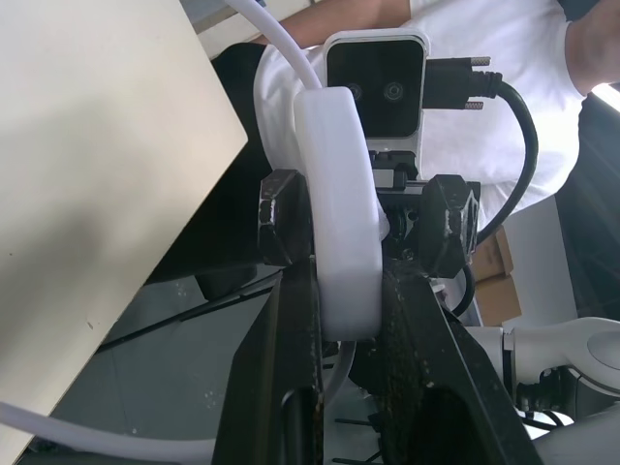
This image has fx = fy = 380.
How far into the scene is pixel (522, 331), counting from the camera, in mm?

around 310 millimetres

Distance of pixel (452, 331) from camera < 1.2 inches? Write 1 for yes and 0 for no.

0

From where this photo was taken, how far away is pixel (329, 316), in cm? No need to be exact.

around 8 centimetres

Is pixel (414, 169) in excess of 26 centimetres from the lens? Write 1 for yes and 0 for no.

0

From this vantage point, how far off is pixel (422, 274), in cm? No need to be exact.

around 8 centimetres

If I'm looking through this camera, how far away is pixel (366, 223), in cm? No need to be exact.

around 8 centimetres

